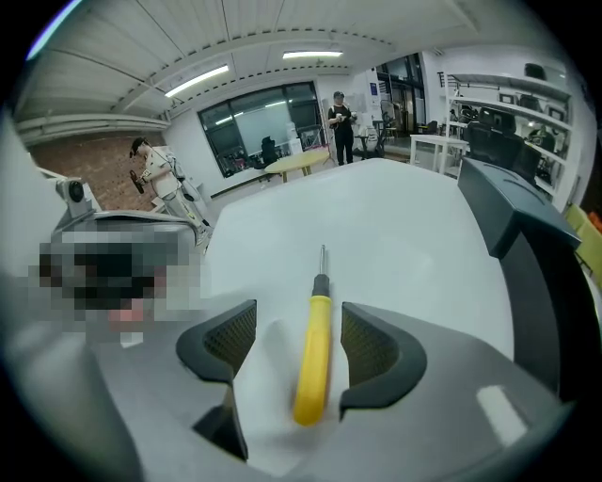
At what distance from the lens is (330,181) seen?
0.38 meters

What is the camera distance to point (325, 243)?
197 millimetres

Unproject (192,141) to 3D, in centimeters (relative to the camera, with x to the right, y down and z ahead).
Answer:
(-314.7, -276.3, 310.6)

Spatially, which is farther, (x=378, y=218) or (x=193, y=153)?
(x=193, y=153)

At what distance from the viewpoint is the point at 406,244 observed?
6.16 inches

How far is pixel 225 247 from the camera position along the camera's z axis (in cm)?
24.7

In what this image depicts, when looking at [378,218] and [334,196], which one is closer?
[378,218]

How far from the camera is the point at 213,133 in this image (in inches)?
130.08

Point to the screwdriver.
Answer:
(315, 354)

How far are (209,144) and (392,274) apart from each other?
5.10 metres

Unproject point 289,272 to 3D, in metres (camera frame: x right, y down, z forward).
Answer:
(-0.013, 0.046, 0.174)

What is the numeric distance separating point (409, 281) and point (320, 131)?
203.11 inches

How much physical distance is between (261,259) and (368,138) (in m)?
2.82

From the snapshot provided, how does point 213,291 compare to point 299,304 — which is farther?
point 213,291

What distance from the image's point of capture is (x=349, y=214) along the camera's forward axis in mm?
237

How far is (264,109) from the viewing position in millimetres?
3350

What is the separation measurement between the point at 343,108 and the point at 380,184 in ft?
10.09

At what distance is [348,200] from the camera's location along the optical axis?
0.27m
